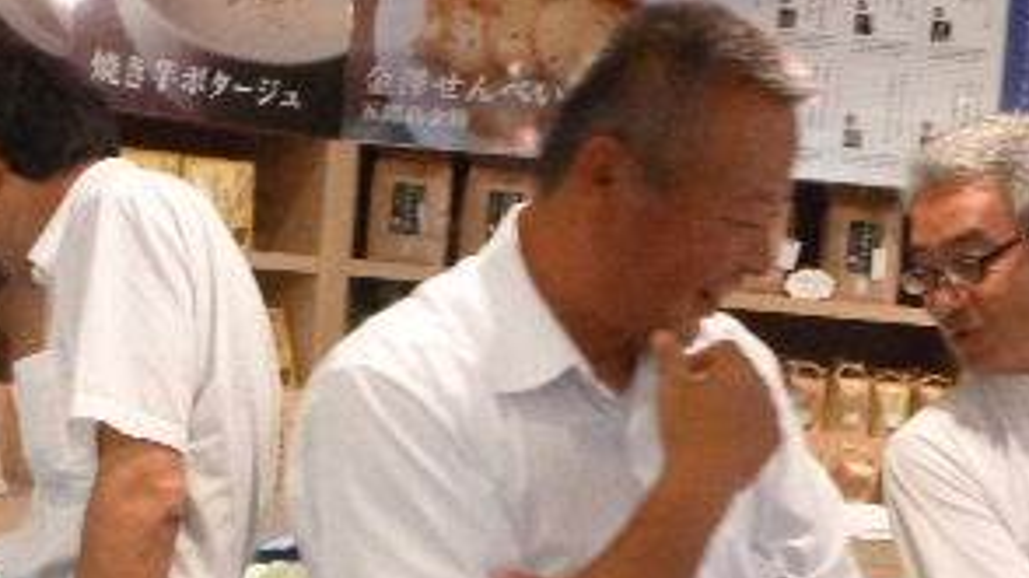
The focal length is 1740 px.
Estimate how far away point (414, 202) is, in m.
3.70
